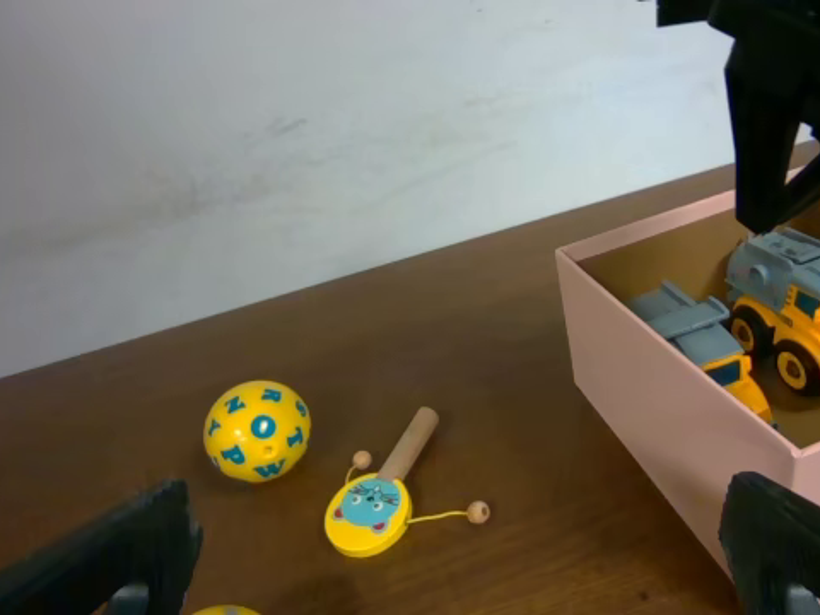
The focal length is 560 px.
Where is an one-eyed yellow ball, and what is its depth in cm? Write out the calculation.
Position in the image: (260, 417)
Edges: (219, 468), (294, 394)
Apparent span = sqrt((294 - 219)^2 + (468 - 394)^2) = 105 px
Real span ≈ 6.1 cm
Depth = focal length * real span / apparent span = 560 * 6.1 / 105 = 32.5 cm
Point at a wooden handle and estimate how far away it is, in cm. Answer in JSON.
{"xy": [415, 436], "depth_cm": 35.0}
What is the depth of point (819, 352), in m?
0.292
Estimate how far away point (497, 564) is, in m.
0.275
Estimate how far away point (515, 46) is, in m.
0.552
